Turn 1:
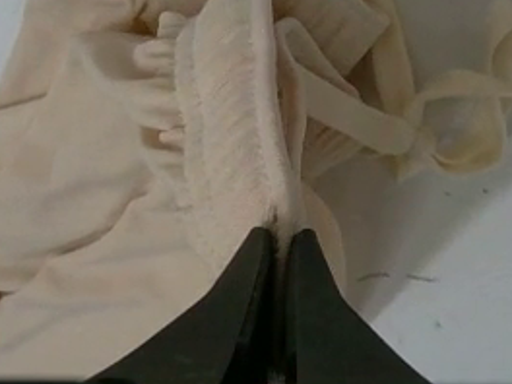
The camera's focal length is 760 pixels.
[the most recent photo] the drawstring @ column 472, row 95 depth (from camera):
26.1 cm.
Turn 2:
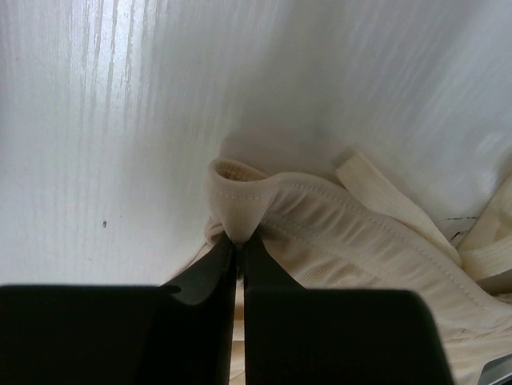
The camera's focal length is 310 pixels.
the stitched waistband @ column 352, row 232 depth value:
14.4 cm.
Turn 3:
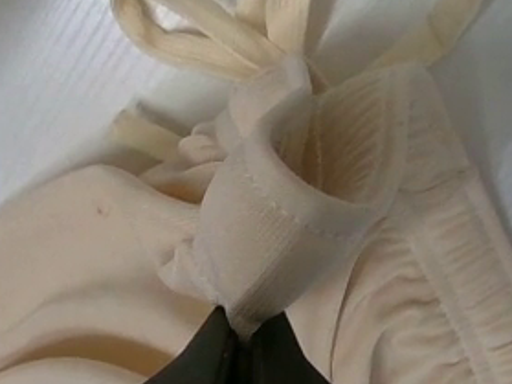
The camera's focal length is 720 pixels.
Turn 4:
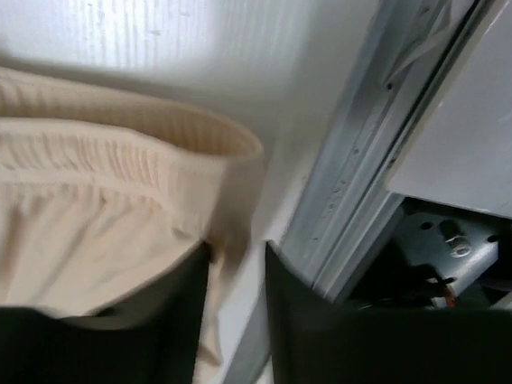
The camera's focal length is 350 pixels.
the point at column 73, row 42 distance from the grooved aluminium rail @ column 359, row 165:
14.6 cm.
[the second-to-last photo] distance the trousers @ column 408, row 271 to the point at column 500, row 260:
3.2 cm.
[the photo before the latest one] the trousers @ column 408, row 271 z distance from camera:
24.9 cm.
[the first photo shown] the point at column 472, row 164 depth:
27.5 cm.
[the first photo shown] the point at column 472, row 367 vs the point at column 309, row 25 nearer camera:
The point at column 309, row 25.
